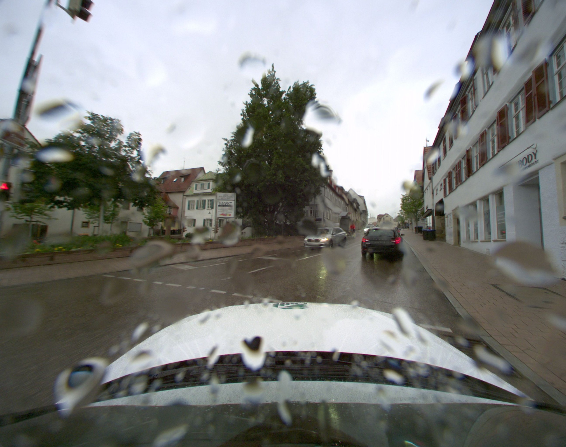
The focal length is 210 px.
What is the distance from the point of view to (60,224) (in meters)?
20.1

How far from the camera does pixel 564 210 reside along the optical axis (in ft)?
18.3

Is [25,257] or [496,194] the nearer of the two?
[25,257]

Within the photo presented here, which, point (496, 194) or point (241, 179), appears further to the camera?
point (241, 179)

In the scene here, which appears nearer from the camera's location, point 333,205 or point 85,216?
point 85,216

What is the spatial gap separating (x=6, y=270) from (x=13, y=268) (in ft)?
2.38

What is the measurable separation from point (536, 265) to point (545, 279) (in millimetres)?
869

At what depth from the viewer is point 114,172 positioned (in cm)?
1170

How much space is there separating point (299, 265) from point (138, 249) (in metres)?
7.98

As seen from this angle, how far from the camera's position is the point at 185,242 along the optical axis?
43.3 feet

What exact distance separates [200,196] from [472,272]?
3735 centimetres

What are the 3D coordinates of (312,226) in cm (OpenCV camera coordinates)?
(351, 50, 2876)

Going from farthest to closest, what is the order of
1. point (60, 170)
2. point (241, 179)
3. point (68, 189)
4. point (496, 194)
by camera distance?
point (241, 179) → point (60, 170) → point (68, 189) → point (496, 194)

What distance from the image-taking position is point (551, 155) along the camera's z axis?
5.78 meters

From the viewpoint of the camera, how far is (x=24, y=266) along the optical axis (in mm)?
7583

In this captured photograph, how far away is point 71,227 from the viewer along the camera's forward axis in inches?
808

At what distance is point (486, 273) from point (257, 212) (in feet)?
57.8

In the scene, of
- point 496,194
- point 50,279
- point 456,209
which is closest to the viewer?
point 50,279

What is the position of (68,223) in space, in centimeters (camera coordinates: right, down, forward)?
(-2106, 8, 2045)

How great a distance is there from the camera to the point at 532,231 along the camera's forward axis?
7.50m

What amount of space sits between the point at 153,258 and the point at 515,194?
14912 mm

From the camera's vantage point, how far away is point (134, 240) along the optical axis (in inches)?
482

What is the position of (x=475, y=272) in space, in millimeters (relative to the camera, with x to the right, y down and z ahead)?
(5764, 1524, 6471)
